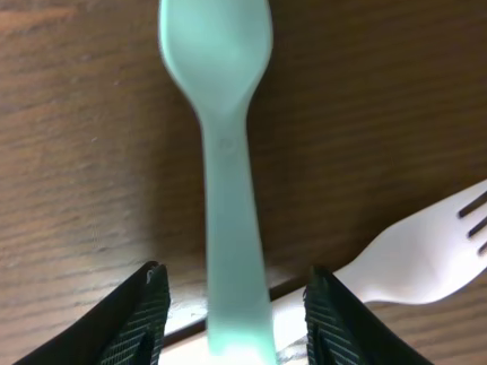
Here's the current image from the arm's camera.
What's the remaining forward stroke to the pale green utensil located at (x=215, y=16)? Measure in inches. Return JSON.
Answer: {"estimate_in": 1.7}
